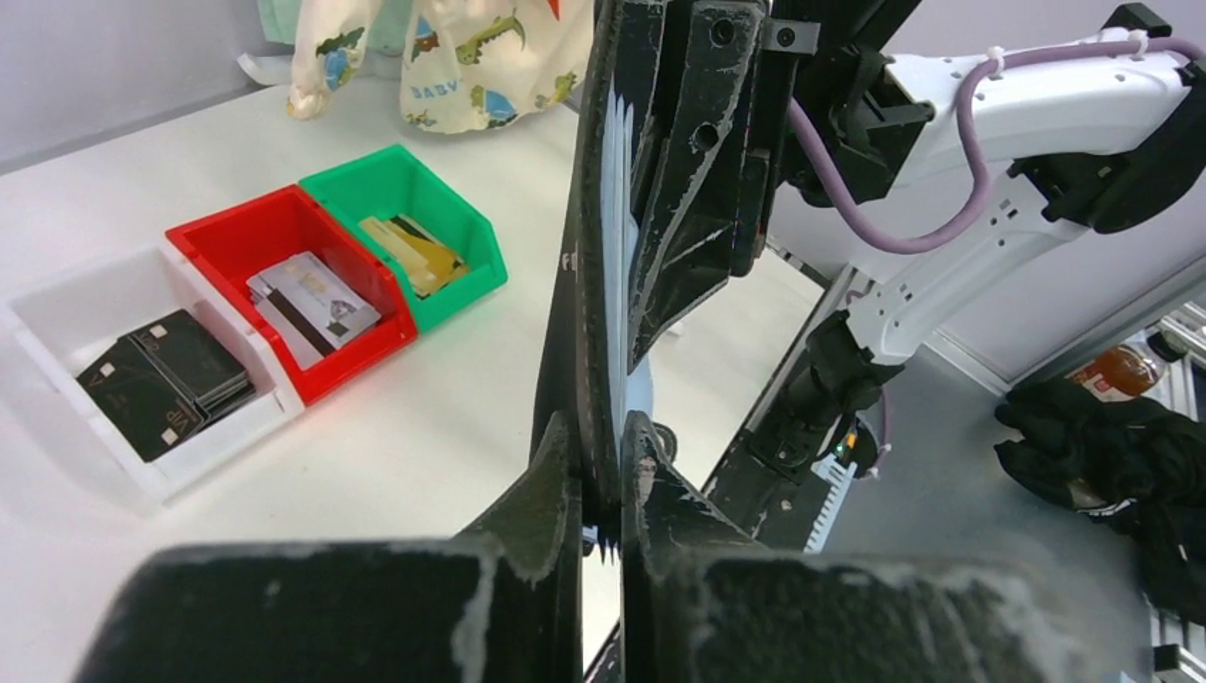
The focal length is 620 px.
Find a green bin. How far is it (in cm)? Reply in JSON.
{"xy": [383, 185], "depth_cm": 64.5}
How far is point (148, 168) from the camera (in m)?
0.624
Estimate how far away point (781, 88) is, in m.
0.218
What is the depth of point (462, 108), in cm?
72.3
